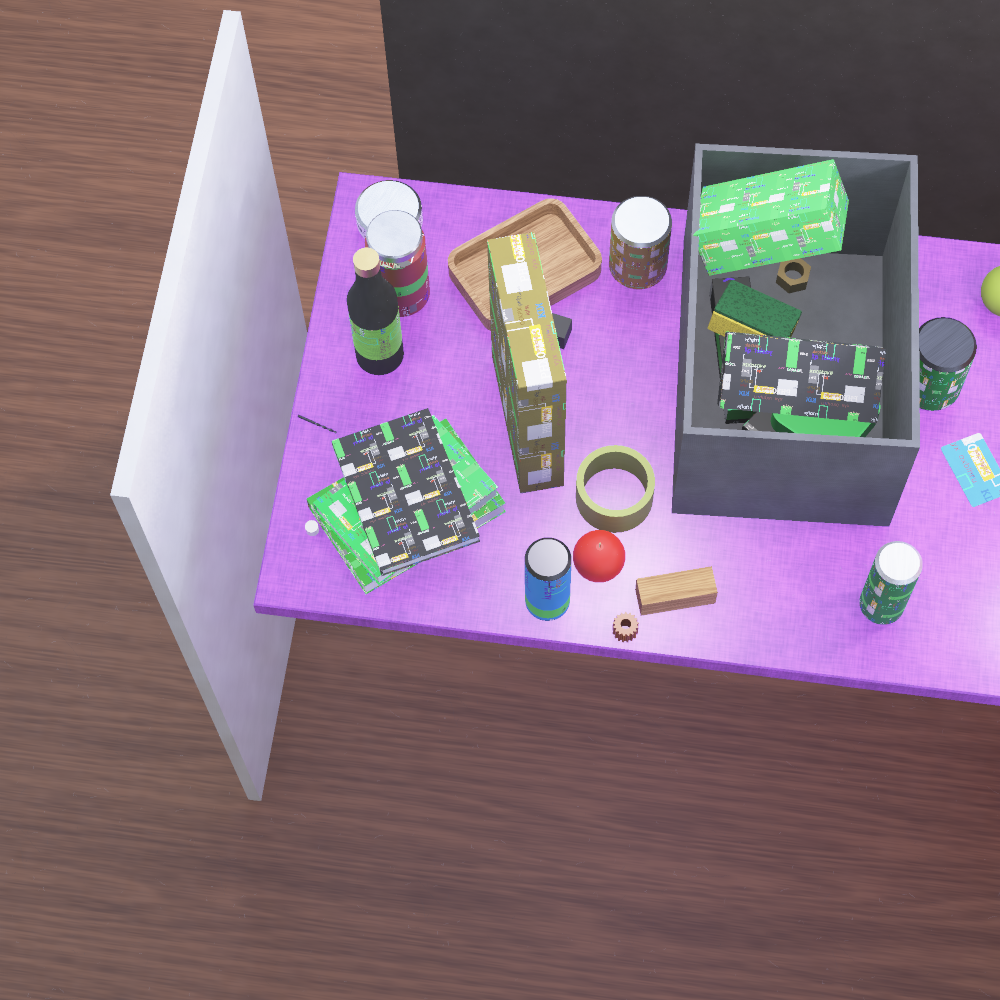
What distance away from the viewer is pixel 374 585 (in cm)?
248.0

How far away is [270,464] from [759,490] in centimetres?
84.0

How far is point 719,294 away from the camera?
2593mm

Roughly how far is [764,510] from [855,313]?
0.307 metres

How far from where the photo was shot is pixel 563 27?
2.951 meters

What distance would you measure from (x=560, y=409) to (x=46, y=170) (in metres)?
1.715

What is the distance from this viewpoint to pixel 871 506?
245.9 centimetres

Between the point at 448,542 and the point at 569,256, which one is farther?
the point at 569,256

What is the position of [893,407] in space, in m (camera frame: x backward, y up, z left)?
(-2.474, 0.109, -0.464)

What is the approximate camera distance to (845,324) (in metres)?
2.617

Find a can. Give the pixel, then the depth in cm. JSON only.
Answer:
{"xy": [640, 242], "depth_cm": 254.6}

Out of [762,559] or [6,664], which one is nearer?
[762,559]

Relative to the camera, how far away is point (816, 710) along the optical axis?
3.306 metres

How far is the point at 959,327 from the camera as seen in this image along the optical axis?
2.492 metres

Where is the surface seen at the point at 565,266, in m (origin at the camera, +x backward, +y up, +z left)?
(-2.657, 0.296, -0.083)

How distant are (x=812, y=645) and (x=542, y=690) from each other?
93.6cm

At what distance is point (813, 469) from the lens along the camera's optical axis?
2.379 m

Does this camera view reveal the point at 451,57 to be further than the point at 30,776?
No

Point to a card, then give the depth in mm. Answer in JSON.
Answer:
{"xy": [974, 468], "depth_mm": 2537}
